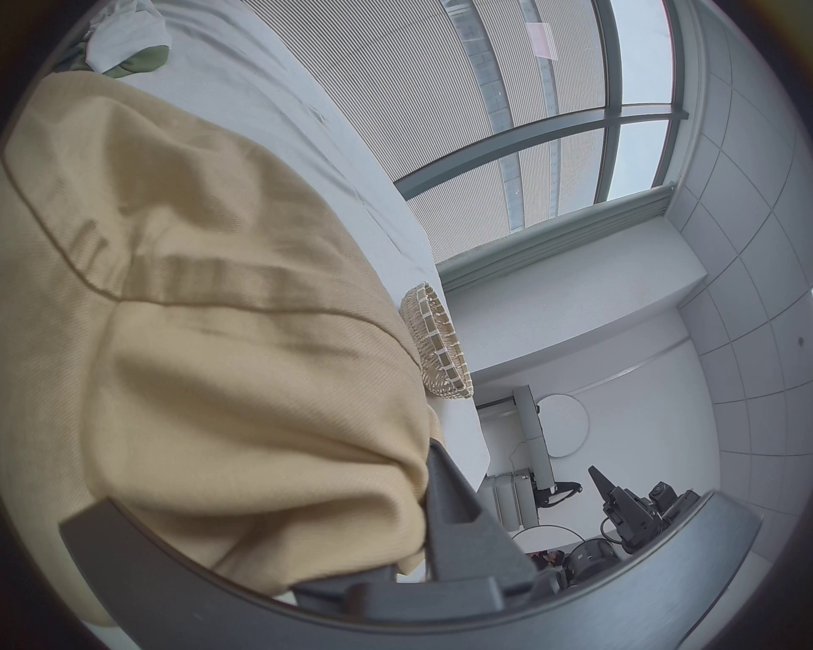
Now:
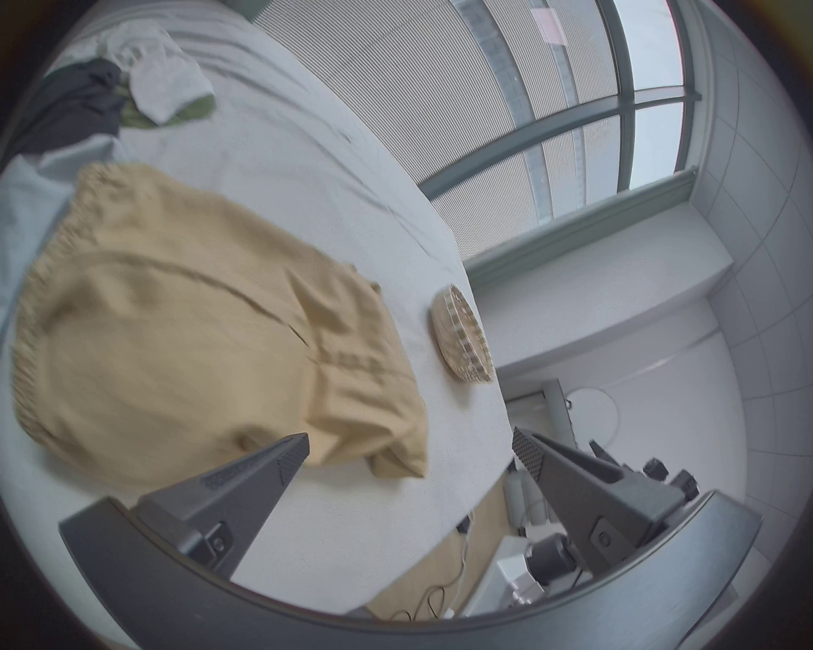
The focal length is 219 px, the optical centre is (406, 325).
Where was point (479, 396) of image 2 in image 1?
[452, 414]
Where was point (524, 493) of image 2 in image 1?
[496, 499]
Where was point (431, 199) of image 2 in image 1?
[405, 198]
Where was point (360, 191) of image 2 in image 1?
[324, 170]
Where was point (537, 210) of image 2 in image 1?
[509, 219]
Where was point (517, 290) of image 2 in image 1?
[487, 297]
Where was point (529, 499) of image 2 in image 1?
[500, 505]
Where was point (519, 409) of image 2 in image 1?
[489, 415]
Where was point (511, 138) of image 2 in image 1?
[490, 142]
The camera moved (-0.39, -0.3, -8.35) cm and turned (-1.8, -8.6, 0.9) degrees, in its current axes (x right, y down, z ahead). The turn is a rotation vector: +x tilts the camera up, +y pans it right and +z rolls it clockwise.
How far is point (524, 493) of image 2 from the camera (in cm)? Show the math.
Same point in image 1: (496, 499)
Lens distortion: too large to triangulate
Estimated depth ≈ 161.1 cm
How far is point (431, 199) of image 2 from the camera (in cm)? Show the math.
Same point in image 1: (405, 198)
Lens distortion: too large to triangulate
Estimated depth ≈ 126.9 cm
